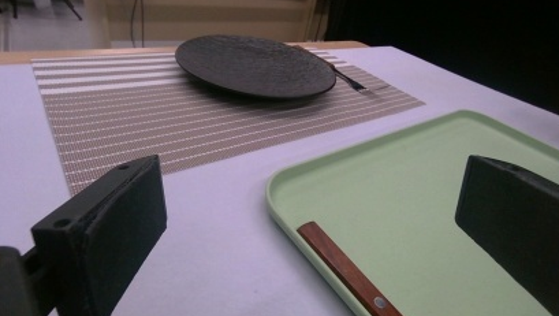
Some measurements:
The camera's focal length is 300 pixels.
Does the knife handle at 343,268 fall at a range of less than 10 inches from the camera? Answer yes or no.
Yes.

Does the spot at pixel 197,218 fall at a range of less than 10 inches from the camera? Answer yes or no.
Yes.

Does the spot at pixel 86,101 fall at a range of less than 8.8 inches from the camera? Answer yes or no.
No.

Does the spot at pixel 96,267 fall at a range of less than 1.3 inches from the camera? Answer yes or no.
No.

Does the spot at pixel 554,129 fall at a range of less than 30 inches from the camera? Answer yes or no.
Yes.

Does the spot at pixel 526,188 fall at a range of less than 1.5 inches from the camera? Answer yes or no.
No.

